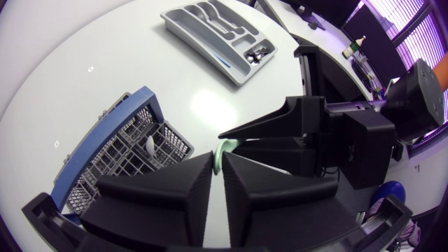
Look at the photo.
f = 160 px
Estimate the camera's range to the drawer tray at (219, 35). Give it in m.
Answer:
0.457 m
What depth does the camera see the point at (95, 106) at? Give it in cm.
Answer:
31.3 cm
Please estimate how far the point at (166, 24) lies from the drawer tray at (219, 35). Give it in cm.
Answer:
18.1 cm
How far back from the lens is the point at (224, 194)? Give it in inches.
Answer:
12.7 in
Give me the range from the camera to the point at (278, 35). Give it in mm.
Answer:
669 mm
